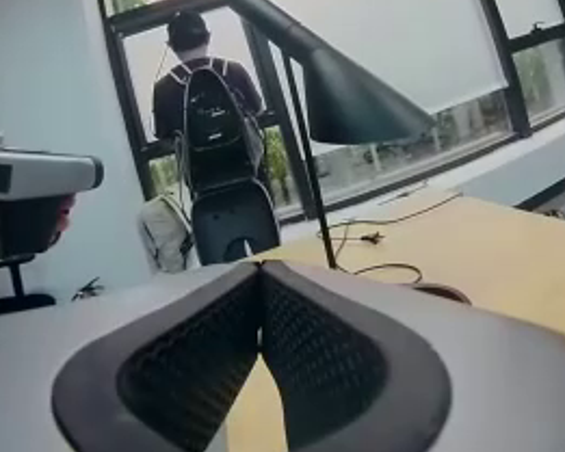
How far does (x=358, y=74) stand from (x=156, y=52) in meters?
1.851

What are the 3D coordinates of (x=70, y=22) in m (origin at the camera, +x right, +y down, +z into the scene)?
(-1.218, -1.056, 1.364)

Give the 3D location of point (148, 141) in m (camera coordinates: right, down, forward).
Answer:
(-0.830, -0.483, 1.873)

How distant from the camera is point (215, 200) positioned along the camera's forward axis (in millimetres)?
1261

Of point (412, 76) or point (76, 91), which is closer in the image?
point (76, 91)

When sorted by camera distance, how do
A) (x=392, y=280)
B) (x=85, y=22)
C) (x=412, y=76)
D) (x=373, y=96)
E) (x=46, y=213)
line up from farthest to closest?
1. (x=412, y=76)
2. (x=85, y=22)
3. (x=392, y=280)
4. (x=373, y=96)
5. (x=46, y=213)

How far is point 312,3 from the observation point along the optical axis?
171.4cm

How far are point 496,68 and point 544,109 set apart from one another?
0.661 metres

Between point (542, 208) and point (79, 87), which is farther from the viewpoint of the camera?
point (542, 208)

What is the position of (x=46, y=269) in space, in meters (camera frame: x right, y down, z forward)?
(-1.404, 0.354, 1.800)

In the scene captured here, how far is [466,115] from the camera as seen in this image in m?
2.094

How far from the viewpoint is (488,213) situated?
65.2 centimetres

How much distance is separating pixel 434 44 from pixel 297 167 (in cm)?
127.8

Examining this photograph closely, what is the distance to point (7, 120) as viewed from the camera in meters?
1.501

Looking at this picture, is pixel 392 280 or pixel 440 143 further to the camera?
pixel 440 143

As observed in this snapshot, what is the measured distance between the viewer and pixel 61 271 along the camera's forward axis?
71.29 inches

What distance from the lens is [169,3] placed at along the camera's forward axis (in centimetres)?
159.3

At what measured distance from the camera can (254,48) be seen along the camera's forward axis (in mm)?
1740

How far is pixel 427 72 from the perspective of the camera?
193.9 centimetres

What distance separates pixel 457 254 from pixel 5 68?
2.306 metres

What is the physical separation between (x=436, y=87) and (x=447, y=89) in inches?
3.53

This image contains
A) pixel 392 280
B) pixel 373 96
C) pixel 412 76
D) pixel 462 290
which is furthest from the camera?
pixel 412 76

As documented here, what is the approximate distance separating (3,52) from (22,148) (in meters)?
0.606
